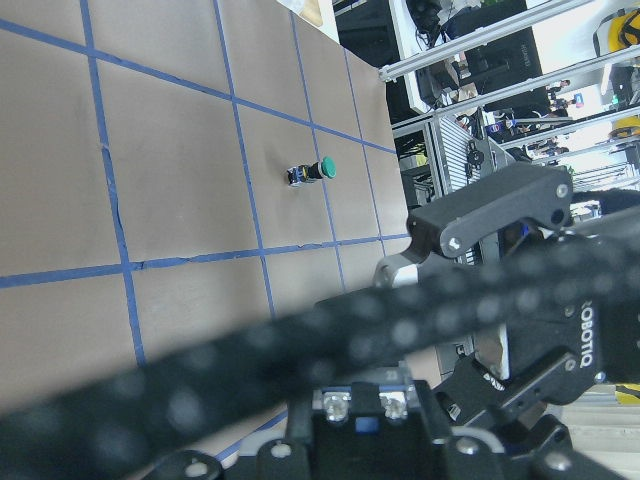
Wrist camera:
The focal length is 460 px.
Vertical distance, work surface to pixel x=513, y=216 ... 41 cm
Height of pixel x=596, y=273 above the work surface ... 43 cm
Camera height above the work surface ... 43 cm
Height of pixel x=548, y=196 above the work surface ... 42 cm
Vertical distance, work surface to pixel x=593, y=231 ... 43 cm
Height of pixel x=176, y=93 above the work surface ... 0 cm
